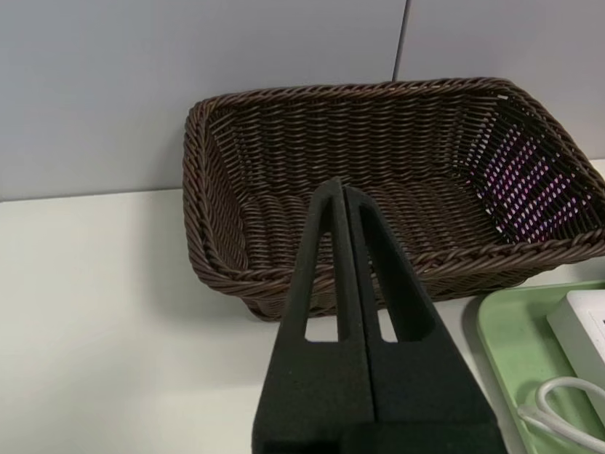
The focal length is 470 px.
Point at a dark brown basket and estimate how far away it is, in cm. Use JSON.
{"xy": [405, 167], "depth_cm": 46.1}
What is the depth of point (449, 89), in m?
0.413
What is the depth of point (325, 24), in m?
0.372
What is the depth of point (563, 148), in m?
0.362
